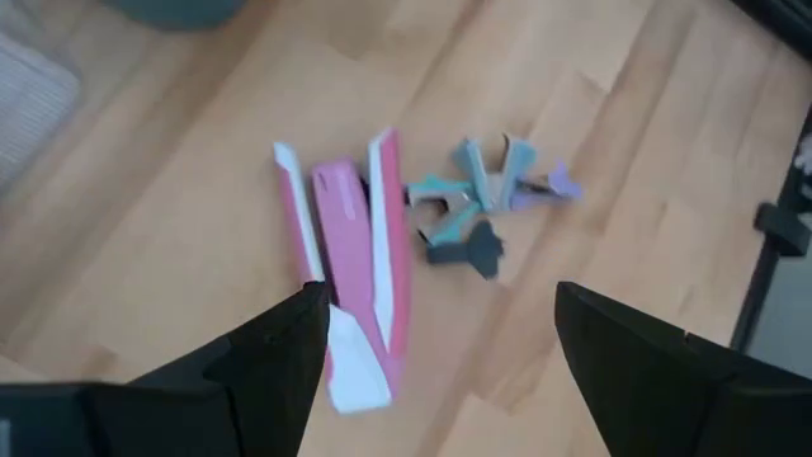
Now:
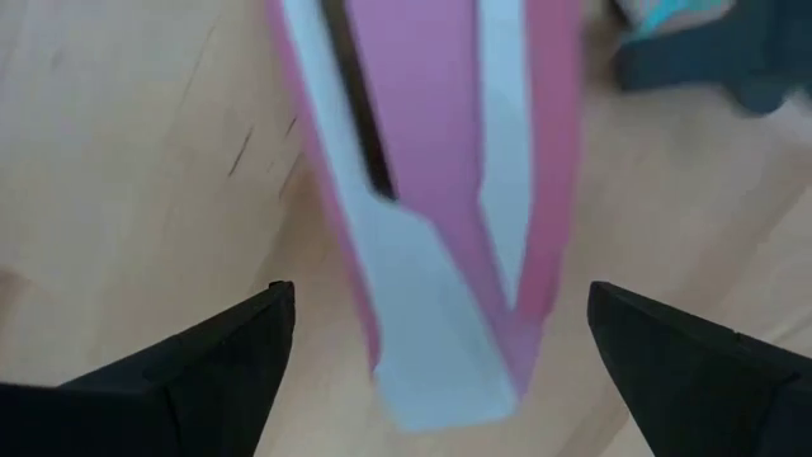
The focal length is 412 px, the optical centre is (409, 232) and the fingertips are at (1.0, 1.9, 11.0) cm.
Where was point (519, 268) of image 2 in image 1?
[389, 335]
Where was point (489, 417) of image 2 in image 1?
[380, 404]
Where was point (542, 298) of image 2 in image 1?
[400, 348]
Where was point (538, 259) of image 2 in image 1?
[397, 331]
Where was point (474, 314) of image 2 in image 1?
[373, 357]
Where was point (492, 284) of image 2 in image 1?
[380, 343]
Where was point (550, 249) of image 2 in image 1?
[401, 329]
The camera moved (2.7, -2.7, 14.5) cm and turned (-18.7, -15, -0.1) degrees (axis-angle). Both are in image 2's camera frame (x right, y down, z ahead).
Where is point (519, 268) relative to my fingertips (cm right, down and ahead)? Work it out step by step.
Same point in image 1: (389, 335)
Lens distortion: small
Corrected for the turn = (389, 335) rotated by (18.7, 15, 0.1) degrees = (498, 198)
Disparity in y = 198 - 268 = -70 px
Pixels from centre = 198 - 232 = -34 px
Depth = (focal length × move down - pixels from centre × move ahead) / disparity = (412 × (-2.7) - (-34) × 14.5) / (-70) = (-1112.4 - (-493)) / (-70) = -619.4 / (-70) = 8.8 cm
Right of the camera = (x - centre x) × depth / focal length = (519 - 409) × 8.8 / 412 = 2.3 cm
Down from the camera = (y - centre y) × depth / focal length = (268 - 232) × 8.8 / 412 = 0.8 cm
From the fingertips = (right, down, depth) - fingertips = (2.3, 0.8, 8.8) - (1.0, 1.9, 11.0) = (1.3, -1.1, -2.2) cm
Would the fingertips close on that exact spot? maybe
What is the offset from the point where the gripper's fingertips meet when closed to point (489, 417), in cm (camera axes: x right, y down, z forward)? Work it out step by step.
Same point in image 1: (380, 404)
Lens distortion: small
Corrected for the turn = (380, 404) rotated by (18.7, 15, 0.1) degrees = (488, 261)
Disparity in y = 261 - 417 = -156 px
Pixels from centre = 261 - 232 = 29 px
Depth = (focal length × move down - pixels from centre × move ahead) / disparity = (412 × (-2.7) - 29 × 14.5) / (-156) = (-1112.4 - 420.5) / (-156) = -1532.9 / (-156) = 9.8 cm
Right of the camera = (x - centre x) × depth / focal length = (489 - 409) × 9.8 / 412 = 1.9 cm
Down from the camera = (y - centre y) × depth / focal length = (417 - 232) × 9.8 / 412 = 4.4 cm
From the fingertips = (right, down, depth) - fingertips = (1.9, 4.4, 9.8) - (1.0, 1.9, 11.0) = (0.9, 2.5, -1.2) cm
Would the fingertips close on that exact spot? no
